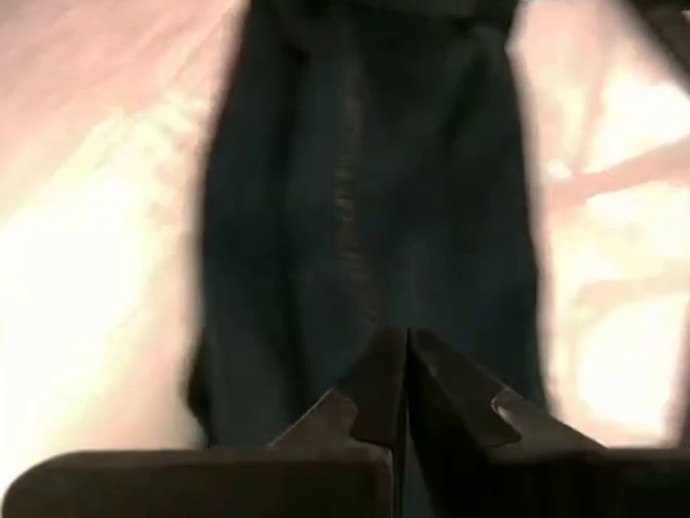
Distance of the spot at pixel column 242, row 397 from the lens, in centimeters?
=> 25.9
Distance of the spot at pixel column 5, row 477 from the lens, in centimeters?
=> 21.7
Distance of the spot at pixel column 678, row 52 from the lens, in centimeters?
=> 52.5
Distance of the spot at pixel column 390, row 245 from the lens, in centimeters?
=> 31.9
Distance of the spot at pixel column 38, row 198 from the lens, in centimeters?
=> 24.1
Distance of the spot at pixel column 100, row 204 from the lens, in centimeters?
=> 25.3
